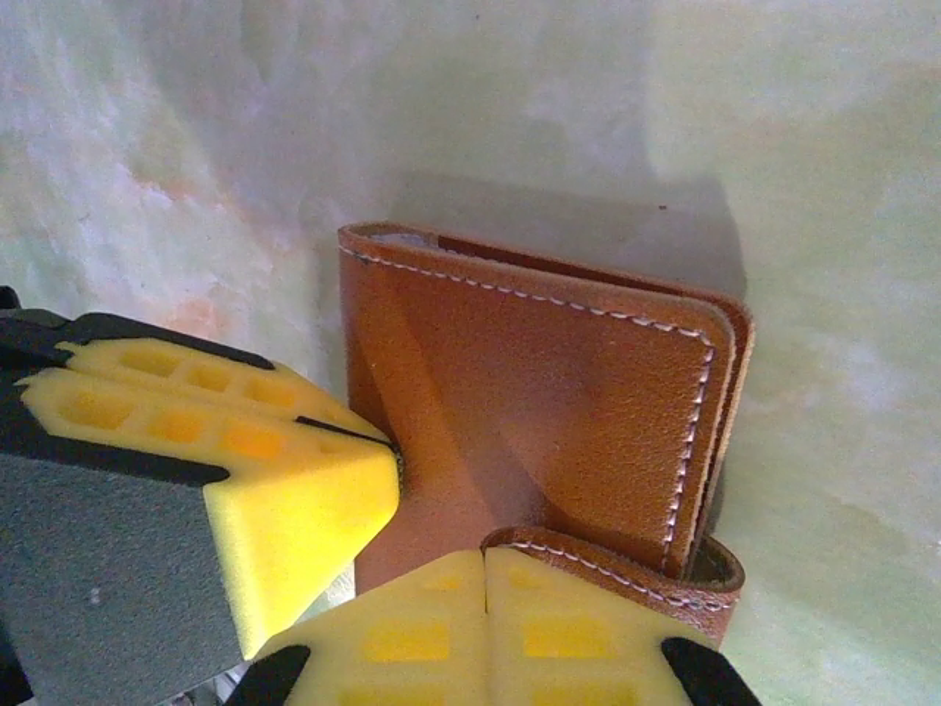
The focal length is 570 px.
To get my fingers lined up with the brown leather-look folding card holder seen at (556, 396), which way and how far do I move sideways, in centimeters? right 1.1
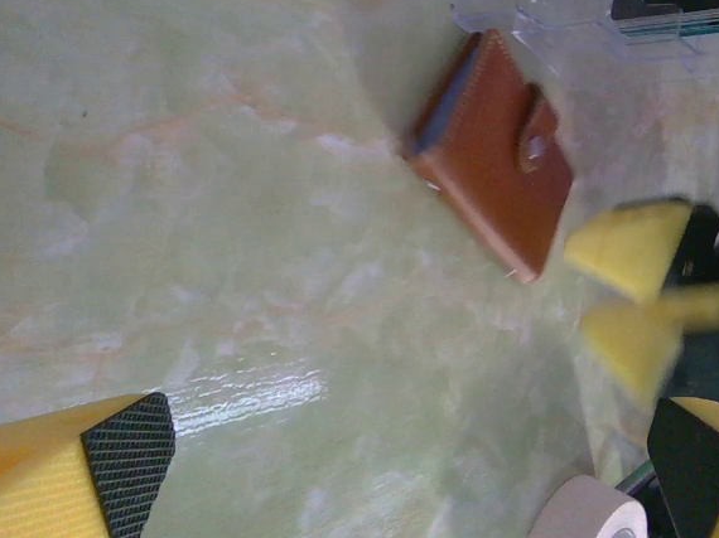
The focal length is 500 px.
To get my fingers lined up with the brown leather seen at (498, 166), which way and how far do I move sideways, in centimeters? right 4.0
